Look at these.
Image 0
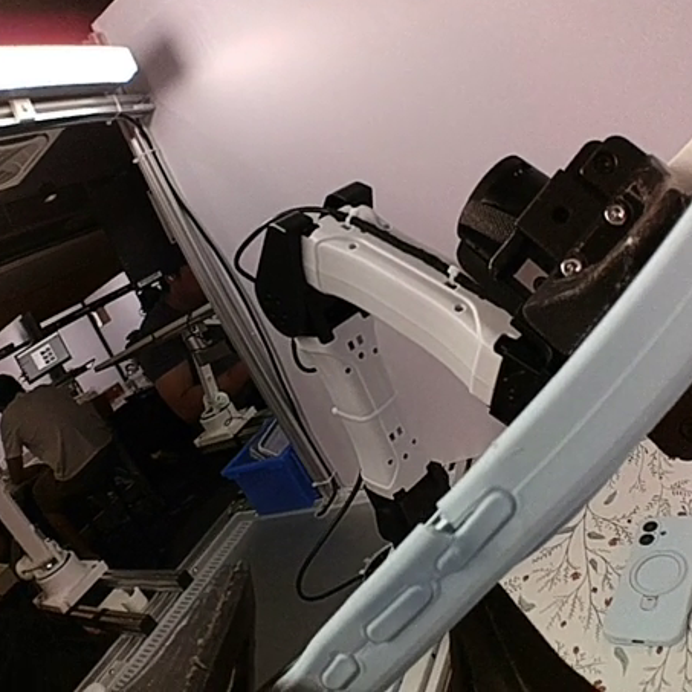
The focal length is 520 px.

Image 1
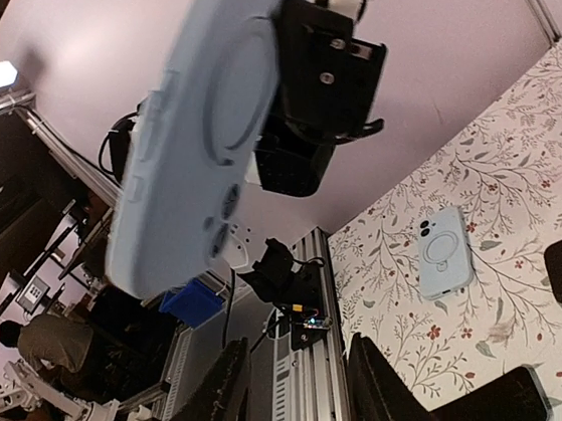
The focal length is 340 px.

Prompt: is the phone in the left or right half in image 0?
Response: right

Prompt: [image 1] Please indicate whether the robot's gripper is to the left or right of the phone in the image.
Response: left

